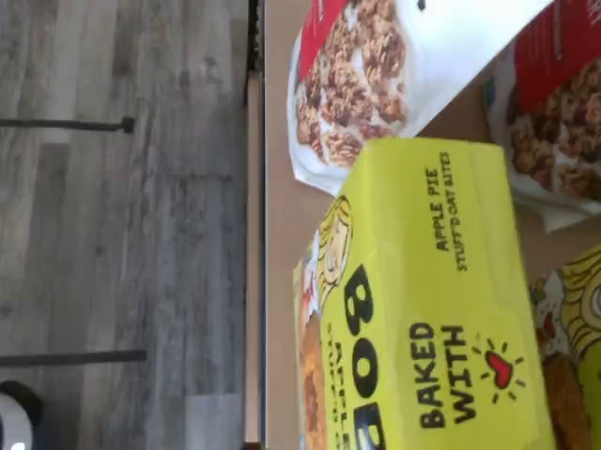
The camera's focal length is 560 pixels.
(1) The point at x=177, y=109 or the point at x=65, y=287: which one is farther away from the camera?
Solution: The point at x=177, y=109.
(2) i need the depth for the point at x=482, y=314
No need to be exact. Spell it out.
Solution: Seventeen centimetres.
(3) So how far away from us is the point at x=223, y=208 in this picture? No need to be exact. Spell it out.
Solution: One hundred eleven centimetres.
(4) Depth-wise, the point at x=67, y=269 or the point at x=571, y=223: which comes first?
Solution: The point at x=571, y=223.
